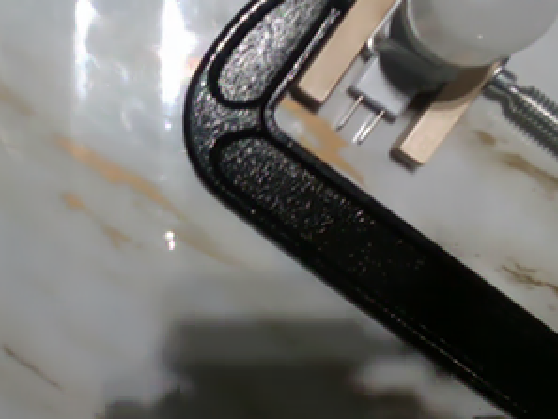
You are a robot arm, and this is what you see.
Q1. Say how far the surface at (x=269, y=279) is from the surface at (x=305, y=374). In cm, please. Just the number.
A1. 5.2

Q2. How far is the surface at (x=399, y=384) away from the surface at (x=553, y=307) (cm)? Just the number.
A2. 8.6

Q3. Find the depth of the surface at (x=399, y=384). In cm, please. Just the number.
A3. 43.8

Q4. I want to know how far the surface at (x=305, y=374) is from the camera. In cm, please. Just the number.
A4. 43.2

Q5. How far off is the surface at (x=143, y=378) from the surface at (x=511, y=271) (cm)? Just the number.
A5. 19.2

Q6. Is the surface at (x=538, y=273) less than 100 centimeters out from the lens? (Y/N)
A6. Y.

